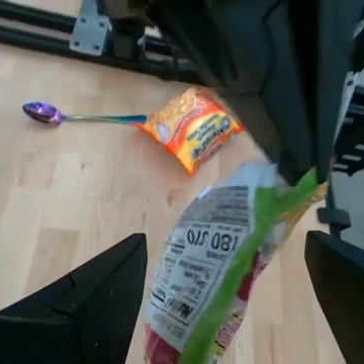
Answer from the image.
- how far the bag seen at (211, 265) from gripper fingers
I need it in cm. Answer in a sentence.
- The bag seen at (211, 265) is located 0.9cm from the end effector's fingertips.
